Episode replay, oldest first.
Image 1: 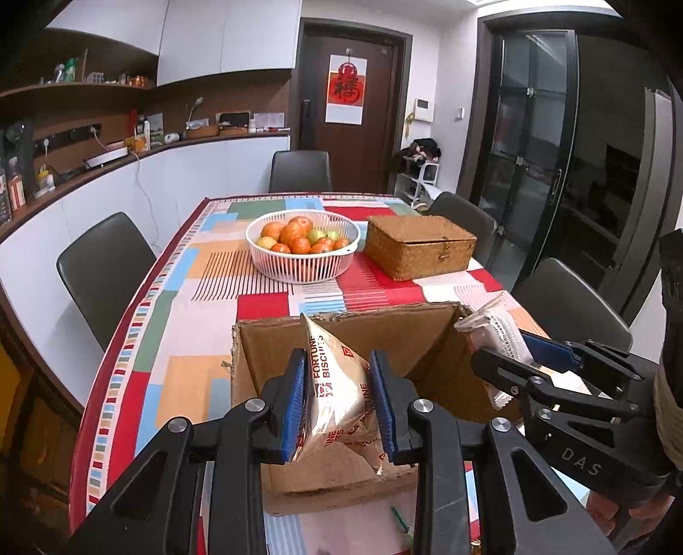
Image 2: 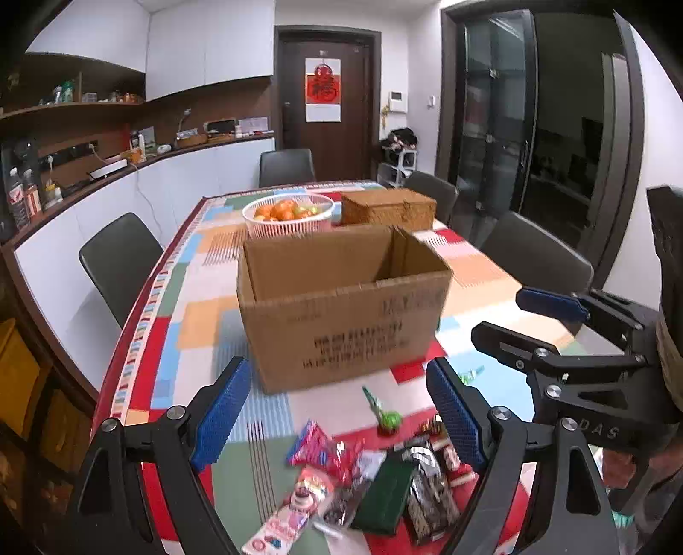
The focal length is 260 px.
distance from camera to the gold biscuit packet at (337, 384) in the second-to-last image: 0.10 m.
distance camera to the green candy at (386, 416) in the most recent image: 0.27 m.
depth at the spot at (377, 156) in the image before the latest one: 2.24 m.
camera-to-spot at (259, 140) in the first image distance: 1.56 m.
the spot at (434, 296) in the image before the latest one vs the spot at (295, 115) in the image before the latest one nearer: The spot at (434, 296) in the image before the latest one.
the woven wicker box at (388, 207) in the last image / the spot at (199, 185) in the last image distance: 1.73 m.
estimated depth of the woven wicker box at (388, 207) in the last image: 0.65 m.
